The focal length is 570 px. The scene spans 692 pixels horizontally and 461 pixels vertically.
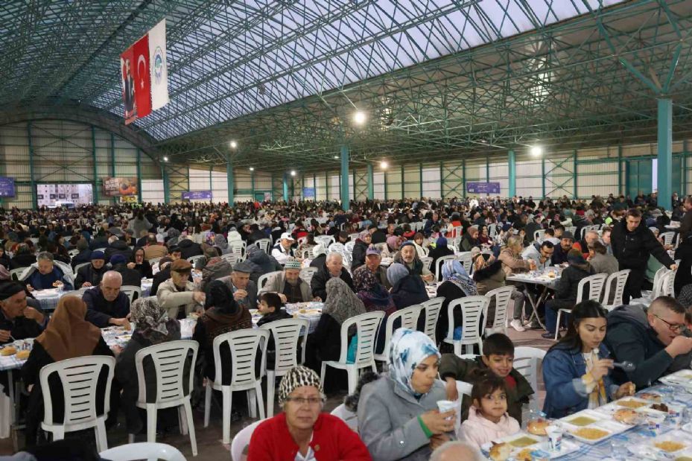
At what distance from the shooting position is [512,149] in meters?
34.0

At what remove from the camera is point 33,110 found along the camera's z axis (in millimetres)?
38938

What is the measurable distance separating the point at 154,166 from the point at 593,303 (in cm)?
4585

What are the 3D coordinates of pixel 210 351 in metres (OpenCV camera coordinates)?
(-1.15, 1.03, 4.82)

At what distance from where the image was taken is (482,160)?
3925 centimetres

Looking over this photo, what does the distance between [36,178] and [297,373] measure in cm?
4316

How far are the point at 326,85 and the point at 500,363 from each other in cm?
2274

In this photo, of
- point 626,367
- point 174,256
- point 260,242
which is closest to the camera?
point 626,367

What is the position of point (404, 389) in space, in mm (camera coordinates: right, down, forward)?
(284, 765, 2732)

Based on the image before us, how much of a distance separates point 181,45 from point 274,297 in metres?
24.7

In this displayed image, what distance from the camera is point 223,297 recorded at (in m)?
4.88

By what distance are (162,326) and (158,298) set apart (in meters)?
1.58

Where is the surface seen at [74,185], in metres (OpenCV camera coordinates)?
(-19.70, -3.24, 41.06)

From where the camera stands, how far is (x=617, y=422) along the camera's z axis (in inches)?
117

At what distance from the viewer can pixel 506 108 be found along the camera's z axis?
23625 mm

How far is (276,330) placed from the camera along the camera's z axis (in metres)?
4.93

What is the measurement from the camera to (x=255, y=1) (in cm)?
1967

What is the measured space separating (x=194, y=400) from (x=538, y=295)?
5.40 metres

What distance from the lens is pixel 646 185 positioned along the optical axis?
32094mm

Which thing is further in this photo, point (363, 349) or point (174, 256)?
point (174, 256)

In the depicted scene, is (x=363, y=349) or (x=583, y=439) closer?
(x=583, y=439)

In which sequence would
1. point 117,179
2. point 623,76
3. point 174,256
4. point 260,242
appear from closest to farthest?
1. point 174,256
2. point 260,242
3. point 623,76
4. point 117,179

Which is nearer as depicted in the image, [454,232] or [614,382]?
[614,382]
